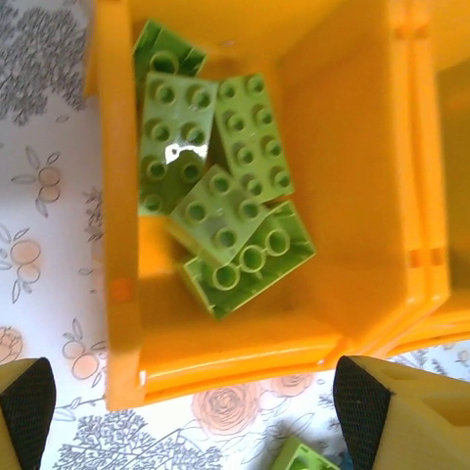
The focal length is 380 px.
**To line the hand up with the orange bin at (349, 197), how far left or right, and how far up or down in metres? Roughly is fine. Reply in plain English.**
I'd say 0.07m to the right and 0.01m up.

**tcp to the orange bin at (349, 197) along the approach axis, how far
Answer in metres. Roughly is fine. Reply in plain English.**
I'd say 0.09m.

